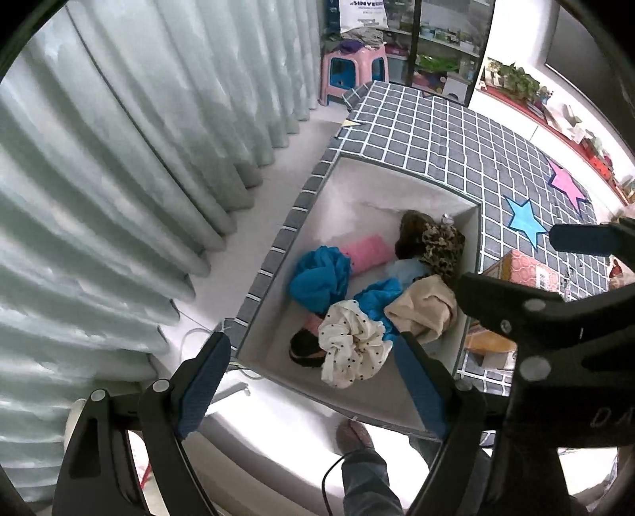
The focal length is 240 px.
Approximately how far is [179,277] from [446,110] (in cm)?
107.8

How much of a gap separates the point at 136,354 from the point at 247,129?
1.039 meters

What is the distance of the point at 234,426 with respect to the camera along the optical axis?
0.741 m

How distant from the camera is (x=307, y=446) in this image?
0.702 m

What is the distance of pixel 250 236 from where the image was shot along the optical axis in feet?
3.364

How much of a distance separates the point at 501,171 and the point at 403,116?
0.870ft

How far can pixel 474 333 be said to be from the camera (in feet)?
0.721

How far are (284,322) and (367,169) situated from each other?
23.4 cm

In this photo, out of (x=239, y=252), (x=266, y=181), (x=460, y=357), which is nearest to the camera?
(x=460, y=357)

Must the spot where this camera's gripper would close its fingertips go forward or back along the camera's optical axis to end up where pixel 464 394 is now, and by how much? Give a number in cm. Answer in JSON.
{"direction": "back", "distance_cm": 6.6}

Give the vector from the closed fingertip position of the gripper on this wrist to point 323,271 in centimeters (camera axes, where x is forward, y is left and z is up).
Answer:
(12.3, -1.3, 3.4)

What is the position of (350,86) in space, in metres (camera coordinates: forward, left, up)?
(1.179, -0.241, 1.140)

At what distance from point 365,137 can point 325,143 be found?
0.884 meters

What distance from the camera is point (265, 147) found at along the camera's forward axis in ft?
3.453

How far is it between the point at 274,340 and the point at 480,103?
1.945m

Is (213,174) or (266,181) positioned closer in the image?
(213,174)

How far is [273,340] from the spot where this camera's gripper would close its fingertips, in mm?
189

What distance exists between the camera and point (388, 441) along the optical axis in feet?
2.210

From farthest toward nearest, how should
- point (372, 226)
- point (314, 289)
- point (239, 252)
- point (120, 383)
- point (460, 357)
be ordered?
point (239, 252)
point (120, 383)
point (372, 226)
point (314, 289)
point (460, 357)

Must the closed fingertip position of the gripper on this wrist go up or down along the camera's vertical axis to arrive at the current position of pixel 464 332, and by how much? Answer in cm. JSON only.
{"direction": "down", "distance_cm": 2.7}

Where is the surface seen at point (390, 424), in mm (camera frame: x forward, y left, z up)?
(178, -70, -137)

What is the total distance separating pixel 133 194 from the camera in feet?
1.715

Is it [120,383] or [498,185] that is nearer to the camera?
[498,185]

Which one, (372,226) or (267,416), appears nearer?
(372,226)

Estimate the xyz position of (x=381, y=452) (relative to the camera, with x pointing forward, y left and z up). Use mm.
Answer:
(659, -248, -642)

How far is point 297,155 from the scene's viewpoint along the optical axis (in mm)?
1183

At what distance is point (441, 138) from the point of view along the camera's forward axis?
1.409 ft
